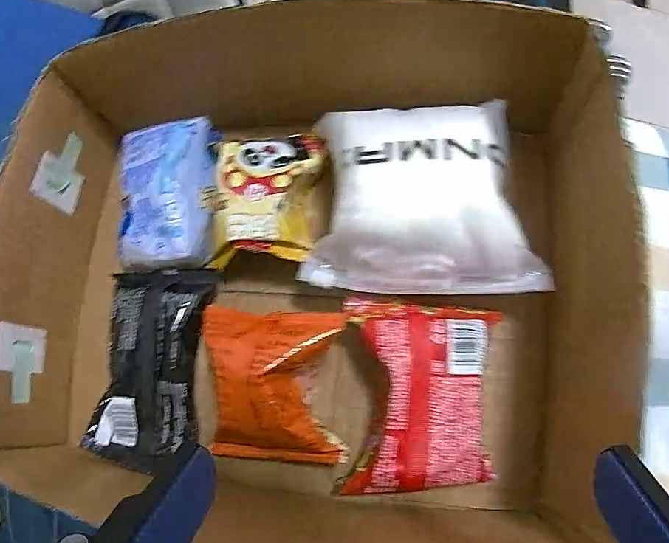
<question>What is the depth value of point (x=668, y=5)?
A: 15 cm
B: 29 cm
C: 58 cm
D: 114 cm</question>
<answer>D</answer>
<question>What is the true 3D distance from point (x=32, y=237) to point (x=561, y=245)?
A: 33 cm
B: 61 cm
C: 115 cm
D: 17 cm</question>
<answer>A</answer>
<question>Please verify whether the lens is less than 50 cm from point (x=254, y=108).
A: No
B: Yes</question>
<answer>B</answer>
<question>Is point (x=32, y=237) in excess of 50 cm from the lens?
A: Yes
B: No</question>
<answer>B</answer>
<question>How far do you reckon point (x=668, y=5) is from point (x=254, y=108)?
A: 621 cm
B: 178 cm
C: 332 cm
D: 1162 cm</question>
<answer>B</answer>
<question>whats closer to the camera point (x=486, y=423) or point (x=582, y=216)
A: point (x=486, y=423)
B: point (x=582, y=216)</question>
<answer>B</answer>
<question>what is distance of point (x=91, y=249) to the camera
A: 62 cm
B: 31 cm</question>
<answer>B</answer>
